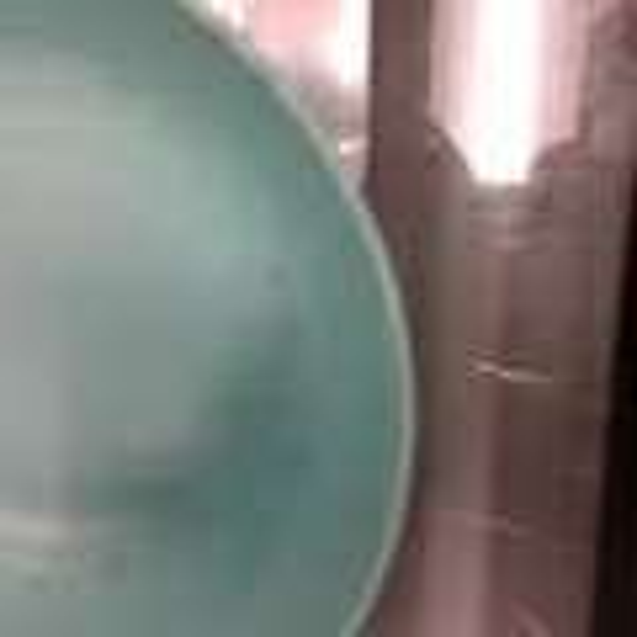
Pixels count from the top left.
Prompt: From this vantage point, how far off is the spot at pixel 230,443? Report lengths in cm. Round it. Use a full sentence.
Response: Looking through the camera, the spot at pixel 230,443 is about 15 centimeters away.

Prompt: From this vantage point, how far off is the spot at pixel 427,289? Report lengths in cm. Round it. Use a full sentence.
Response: Looking through the camera, the spot at pixel 427,289 is about 21 centimeters away.

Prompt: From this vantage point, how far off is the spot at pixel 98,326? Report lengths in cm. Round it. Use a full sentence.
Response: Looking through the camera, the spot at pixel 98,326 is about 15 centimeters away.

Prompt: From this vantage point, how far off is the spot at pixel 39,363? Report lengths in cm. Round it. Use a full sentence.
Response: Looking through the camera, the spot at pixel 39,363 is about 15 centimeters away.

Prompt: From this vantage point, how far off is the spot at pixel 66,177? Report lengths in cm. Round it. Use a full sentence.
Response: Looking through the camera, the spot at pixel 66,177 is about 15 centimeters away.

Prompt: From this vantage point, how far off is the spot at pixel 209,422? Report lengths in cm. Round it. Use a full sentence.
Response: Looking through the camera, the spot at pixel 209,422 is about 15 centimeters away.

